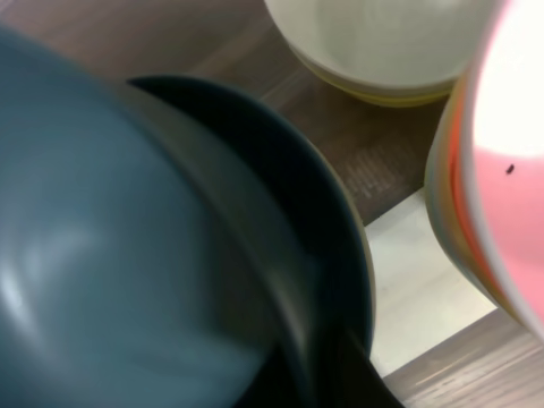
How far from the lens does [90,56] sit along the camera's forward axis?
26.3cm

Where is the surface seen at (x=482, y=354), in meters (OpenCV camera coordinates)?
(0.108, 0.077, 0.177)

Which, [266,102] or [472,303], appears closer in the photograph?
[472,303]

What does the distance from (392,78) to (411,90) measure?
1.58 inches

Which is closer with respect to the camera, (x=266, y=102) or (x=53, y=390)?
(x=53, y=390)

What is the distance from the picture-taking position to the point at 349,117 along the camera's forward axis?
20.4cm

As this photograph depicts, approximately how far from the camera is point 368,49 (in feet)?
0.636

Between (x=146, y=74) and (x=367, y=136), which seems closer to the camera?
(x=367, y=136)

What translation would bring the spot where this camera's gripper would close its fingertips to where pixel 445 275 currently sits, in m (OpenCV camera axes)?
(0.081, 0.003, 0.088)

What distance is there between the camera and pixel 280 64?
0.715ft

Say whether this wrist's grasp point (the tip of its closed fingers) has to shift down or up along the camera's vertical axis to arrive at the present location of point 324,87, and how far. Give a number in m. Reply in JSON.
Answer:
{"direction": "up", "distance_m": 0.100}

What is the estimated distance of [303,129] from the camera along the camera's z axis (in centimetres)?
21.1

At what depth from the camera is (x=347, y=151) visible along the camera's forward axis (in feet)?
0.664

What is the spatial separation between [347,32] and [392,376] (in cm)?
18.8

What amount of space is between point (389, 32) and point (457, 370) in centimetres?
18.1

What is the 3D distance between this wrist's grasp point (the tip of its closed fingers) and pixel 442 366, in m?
0.129

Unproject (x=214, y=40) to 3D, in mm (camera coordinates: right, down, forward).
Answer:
(-34, -101, 230)

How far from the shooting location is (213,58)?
0.756 feet

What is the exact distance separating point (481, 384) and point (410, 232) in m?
0.085

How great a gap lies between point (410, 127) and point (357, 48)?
52 mm

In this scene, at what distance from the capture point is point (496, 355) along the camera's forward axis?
17.5 centimetres

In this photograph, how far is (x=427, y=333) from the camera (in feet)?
0.602

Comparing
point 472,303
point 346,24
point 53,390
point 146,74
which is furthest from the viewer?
point 146,74

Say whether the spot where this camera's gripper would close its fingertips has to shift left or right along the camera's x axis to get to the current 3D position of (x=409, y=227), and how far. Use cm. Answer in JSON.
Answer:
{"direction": "right", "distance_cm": 6.4}

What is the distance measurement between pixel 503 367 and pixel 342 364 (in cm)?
15.8

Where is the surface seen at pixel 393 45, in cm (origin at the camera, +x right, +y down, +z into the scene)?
(6.5, -8.4, 18.9)

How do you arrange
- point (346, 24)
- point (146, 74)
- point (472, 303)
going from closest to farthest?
point (472, 303)
point (346, 24)
point (146, 74)
